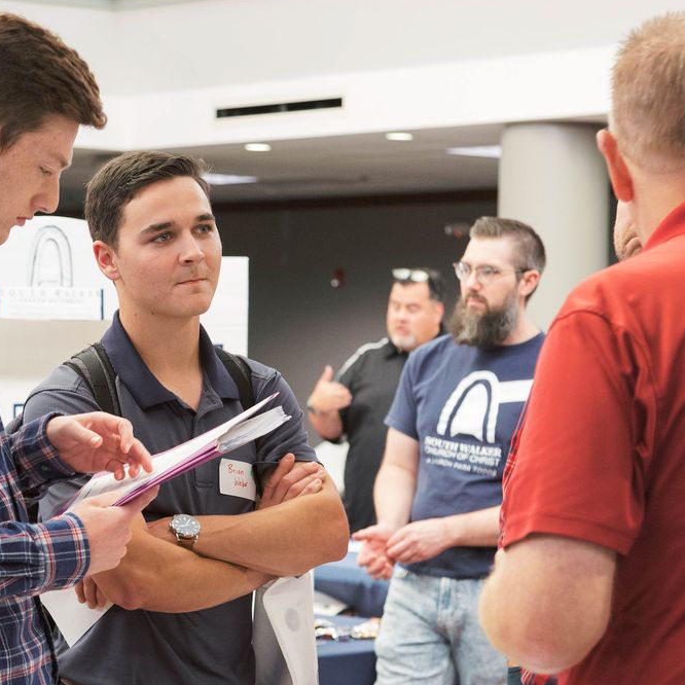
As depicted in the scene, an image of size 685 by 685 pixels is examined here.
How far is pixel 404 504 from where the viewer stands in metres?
3.67

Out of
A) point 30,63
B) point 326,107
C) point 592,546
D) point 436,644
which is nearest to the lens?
point 592,546

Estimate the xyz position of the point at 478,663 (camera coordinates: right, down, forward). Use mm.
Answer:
(398, 938, 3283)

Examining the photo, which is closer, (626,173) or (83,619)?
(626,173)

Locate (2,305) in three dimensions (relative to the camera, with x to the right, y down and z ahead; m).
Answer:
(-1.18, -0.13, 3.92)

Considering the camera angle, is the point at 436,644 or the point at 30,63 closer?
the point at 30,63

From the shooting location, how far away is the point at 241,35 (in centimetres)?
699

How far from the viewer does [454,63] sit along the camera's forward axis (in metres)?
6.42

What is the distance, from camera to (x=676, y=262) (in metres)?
1.13

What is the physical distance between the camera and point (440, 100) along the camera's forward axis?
255 inches

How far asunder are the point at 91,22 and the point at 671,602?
266 inches

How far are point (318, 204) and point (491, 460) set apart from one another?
7.22m

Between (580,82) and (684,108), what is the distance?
5099 millimetres

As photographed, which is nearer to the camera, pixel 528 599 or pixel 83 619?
pixel 528 599

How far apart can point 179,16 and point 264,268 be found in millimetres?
3726

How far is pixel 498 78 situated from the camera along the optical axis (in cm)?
630

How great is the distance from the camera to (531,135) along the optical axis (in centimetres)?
628

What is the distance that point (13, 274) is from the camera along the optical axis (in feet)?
13.0

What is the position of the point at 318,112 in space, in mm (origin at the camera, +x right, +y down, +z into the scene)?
(-148, -1412, 6887)

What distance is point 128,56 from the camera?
7271 mm

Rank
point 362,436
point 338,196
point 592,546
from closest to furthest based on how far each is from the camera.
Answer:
point 592,546 → point 362,436 → point 338,196

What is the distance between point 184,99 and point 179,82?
11 centimetres

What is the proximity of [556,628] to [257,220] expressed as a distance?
9.71 meters
